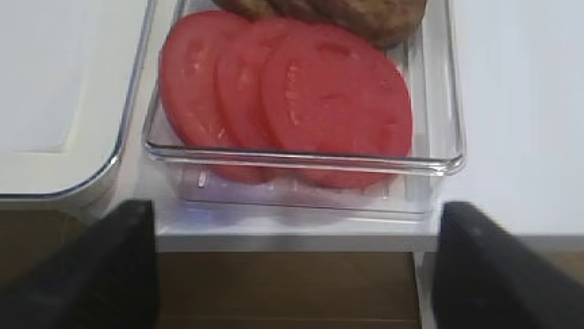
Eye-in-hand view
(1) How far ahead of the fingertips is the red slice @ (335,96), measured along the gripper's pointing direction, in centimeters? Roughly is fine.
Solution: 19 centimeters.
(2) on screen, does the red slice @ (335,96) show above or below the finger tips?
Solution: Above.
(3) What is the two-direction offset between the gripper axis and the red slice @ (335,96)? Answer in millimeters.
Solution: Right 19 millimeters; down 39 millimeters.
